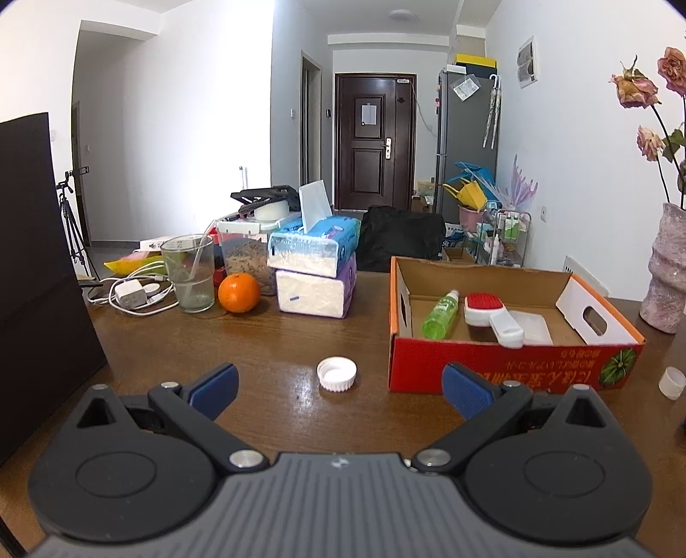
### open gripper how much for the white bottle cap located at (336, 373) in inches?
approx. 1.6 inches

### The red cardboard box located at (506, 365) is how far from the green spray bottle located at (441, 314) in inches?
approx. 5.3 inches

